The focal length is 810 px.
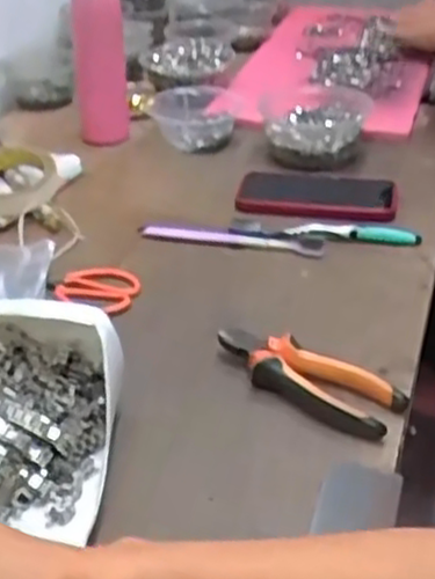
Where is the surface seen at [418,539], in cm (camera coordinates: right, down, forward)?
(9.3, 11.6, 38.3)

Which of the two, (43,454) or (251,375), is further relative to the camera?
(251,375)

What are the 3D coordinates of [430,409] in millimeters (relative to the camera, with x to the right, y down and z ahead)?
(367, 207, 1426)

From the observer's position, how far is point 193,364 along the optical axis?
66.2 cm

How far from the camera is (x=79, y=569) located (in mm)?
390

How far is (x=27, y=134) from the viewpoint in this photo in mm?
1112

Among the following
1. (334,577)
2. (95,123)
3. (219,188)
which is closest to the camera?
(334,577)

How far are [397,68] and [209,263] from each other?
1.973ft

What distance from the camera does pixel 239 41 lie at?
4.733 feet

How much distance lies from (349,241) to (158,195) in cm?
23.7

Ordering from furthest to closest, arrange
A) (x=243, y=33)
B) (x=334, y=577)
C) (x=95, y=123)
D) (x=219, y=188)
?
(x=243, y=33)
(x=95, y=123)
(x=219, y=188)
(x=334, y=577)

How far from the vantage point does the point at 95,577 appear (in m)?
0.386

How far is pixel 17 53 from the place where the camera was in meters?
1.183

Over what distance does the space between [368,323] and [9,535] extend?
383 millimetres

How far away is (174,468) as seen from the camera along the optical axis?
1.831ft

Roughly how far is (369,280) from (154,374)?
22.4 centimetres

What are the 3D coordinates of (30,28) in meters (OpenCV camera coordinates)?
(-0.274, -0.383, 1.177)

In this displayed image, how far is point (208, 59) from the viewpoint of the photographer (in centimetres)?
114.6

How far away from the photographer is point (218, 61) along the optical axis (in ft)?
3.784

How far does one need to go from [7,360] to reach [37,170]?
377 mm

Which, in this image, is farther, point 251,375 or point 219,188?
point 219,188

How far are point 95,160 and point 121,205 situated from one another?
99mm

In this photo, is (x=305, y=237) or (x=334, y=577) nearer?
(x=334, y=577)
